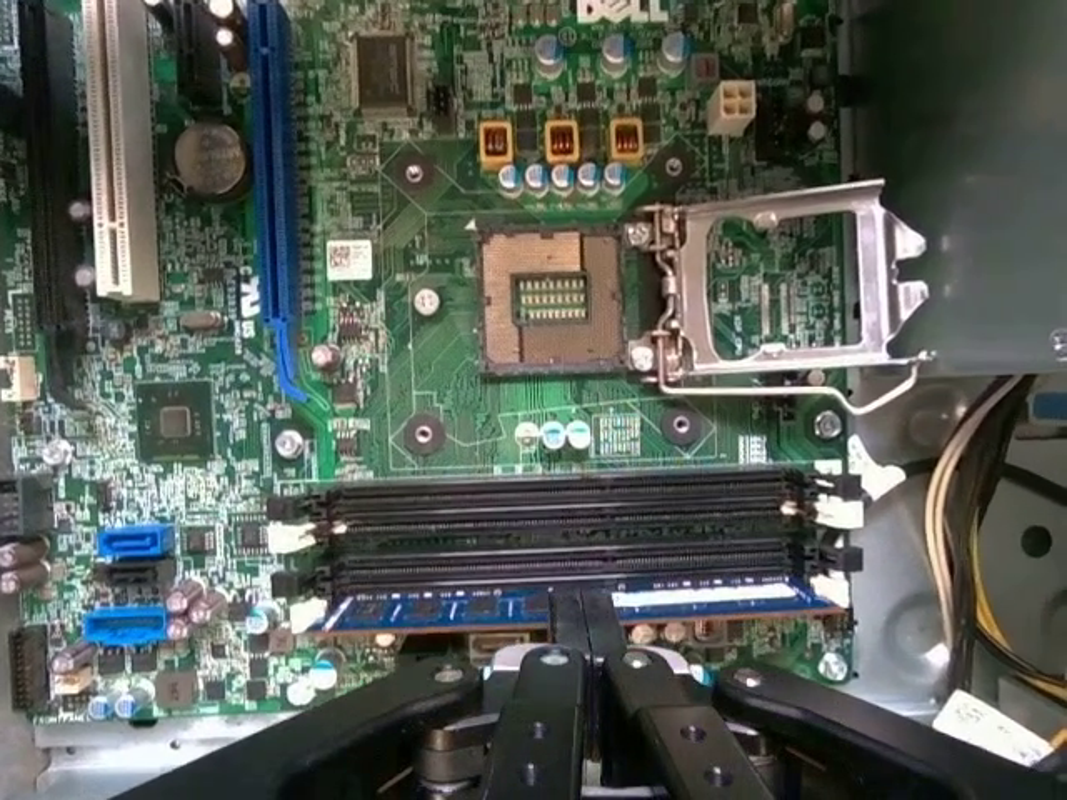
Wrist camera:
Tell me how wide the CPU socket near 537,300 is. (Unit: cm) Number only.

3.9

Tell me how far into the scene the green motherboard near 419,402 sits, measured from the camera. (Unit: cm) Number only.

19.0

Distance of the ram near 435,609 from the lens? (Unit: cm) Number only.

17.8

Say the depth of the CPU socket near 537,300. (Unit: cm) Number only.

19.0

